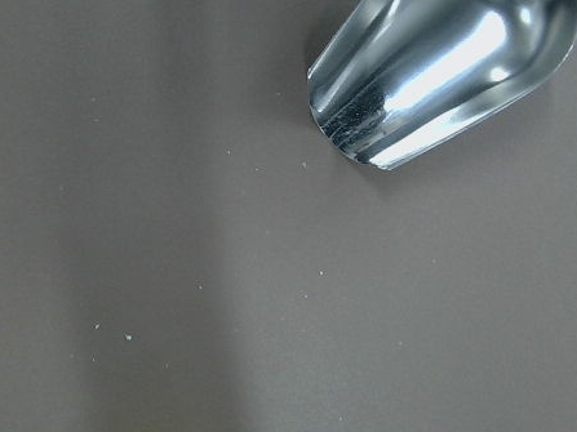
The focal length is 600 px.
Looking at this photo, what's the depth of the metal scoop at (448, 35)? Roughly is fine. Say it as you would aloud. -> Thirty-one centimetres
What's the distance from my viewpoint to the spot at (511, 93)? Roughly is fine. Say it as you would aloud. -> Thirty-one centimetres
Quick one: depth of the spot at (309, 244)? Roughly is fine. Say it as you would aloud. -> Thirty-four centimetres
Estimate the distance that separates the metal scoop at (448, 35) and the spot at (511, 93). Roughly is fine. Say it as you would aloud. -> Five centimetres
